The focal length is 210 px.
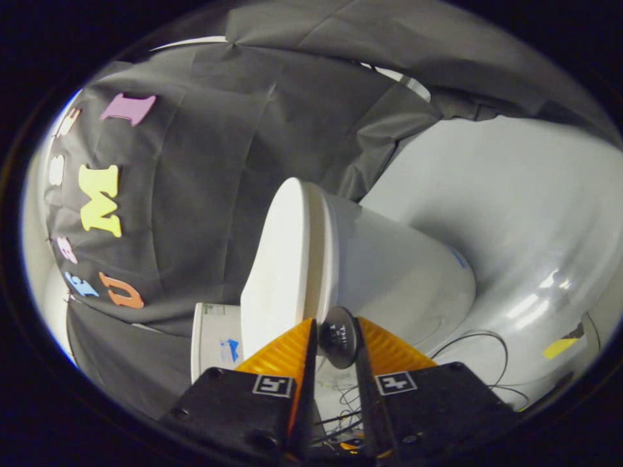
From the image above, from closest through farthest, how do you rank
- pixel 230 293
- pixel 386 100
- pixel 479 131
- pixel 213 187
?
pixel 479 131 → pixel 386 100 → pixel 213 187 → pixel 230 293

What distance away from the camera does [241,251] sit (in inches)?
42.40

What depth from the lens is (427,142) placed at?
59.3 centimetres

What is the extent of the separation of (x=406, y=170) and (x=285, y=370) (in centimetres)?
78.5

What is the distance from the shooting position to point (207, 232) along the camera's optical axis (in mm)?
965

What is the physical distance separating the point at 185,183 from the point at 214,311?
645 millimetres

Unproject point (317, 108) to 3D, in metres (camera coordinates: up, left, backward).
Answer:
(0.582, -0.008, -0.705)

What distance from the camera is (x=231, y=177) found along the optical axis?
86.7 cm

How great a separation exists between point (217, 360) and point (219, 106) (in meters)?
1.03

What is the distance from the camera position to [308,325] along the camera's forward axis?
13.0 centimetres

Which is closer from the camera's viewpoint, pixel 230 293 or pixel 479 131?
pixel 479 131

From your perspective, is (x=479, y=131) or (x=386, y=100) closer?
(x=479, y=131)

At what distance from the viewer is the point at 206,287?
1.12m

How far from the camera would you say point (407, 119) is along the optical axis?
0.61 meters

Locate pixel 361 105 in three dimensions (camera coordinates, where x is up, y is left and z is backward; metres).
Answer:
(0.590, -0.181, -0.665)

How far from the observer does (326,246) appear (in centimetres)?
17.9

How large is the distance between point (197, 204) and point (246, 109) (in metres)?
0.53
